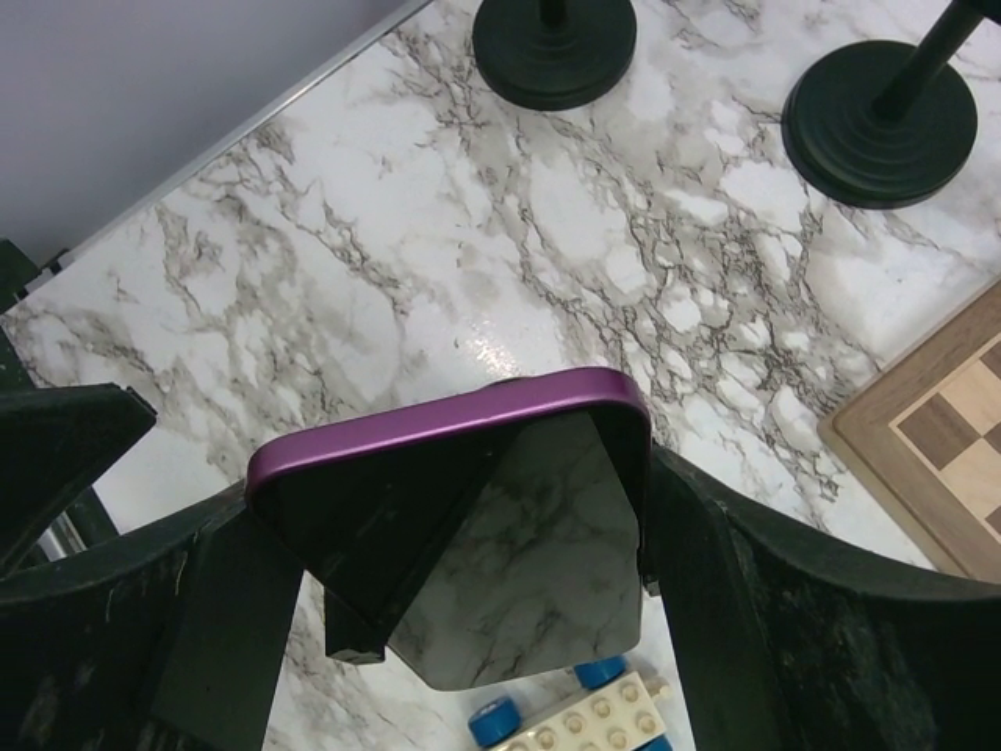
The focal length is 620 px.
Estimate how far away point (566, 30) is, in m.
0.408
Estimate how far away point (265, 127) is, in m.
0.434
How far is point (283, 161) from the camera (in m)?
0.426
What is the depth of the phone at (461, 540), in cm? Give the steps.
Real size ≈ 7.5 cm
Opposite edges: (312, 575), (643, 498)
Size in the image = sqrt((643 - 312)^2 + (575 - 498)^2) = 340 px
Depth = focal length * real size / size in the image = 620 * 7.5 / 340 = 13.7 cm
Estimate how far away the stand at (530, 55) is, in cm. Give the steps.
Real size ≈ 10.6 cm
Opposite edges: (476, 55), (632, 55)
Size in the image = 632 - 476 = 156 px
Depth = focal length * real size / size in the image = 620 * 10.6 / 156 = 42.1 cm
